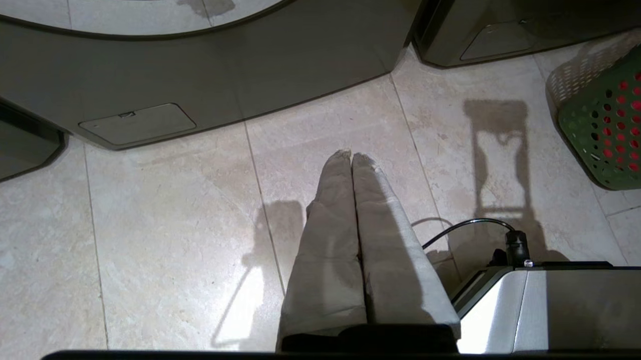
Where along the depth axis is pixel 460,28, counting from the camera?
590 mm.
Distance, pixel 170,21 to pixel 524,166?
Around 694 mm, point to point.
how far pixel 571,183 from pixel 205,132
My estimate is 778 mm.
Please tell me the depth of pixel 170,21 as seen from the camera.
Around 370 mm.
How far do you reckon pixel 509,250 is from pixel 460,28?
That's roughly 405 mm.
